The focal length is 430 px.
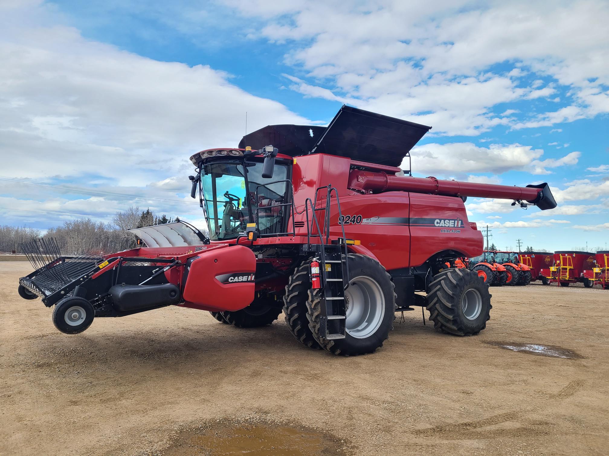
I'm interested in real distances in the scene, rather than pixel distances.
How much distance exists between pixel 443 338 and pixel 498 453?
4.63 m

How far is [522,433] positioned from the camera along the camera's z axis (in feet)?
11.0

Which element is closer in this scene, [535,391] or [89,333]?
[535,391]

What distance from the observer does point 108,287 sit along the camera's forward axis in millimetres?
4668

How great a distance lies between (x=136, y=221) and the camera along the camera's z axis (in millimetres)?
49469

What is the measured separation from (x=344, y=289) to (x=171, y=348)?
2.70 meters

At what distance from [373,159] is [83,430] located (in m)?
6.06

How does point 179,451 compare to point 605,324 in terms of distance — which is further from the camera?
point 605,324

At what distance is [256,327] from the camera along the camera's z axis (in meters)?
8.29

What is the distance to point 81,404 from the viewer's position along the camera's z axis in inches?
154

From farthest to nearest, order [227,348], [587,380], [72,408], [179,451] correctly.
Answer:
[227,348] > [587,380] > [72,408] > [179,451]

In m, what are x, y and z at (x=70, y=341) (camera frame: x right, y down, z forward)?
(-3.49, 1.70, 6.49)

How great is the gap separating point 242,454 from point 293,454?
35 centimetres

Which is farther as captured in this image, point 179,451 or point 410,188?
point 410,188

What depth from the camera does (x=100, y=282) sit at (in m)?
4.62

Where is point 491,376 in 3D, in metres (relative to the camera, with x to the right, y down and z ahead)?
(2.14, 1.71, 4.99)

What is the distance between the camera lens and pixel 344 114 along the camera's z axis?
22.5ft

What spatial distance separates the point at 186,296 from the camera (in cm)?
491

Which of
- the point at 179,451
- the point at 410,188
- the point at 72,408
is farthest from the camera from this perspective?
the point at 410,188

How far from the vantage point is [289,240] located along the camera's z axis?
5941 millimetres

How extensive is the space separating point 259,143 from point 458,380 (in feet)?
17.2

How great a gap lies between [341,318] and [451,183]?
14.8ft

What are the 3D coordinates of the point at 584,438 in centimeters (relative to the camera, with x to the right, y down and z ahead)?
(211, 159, 328)
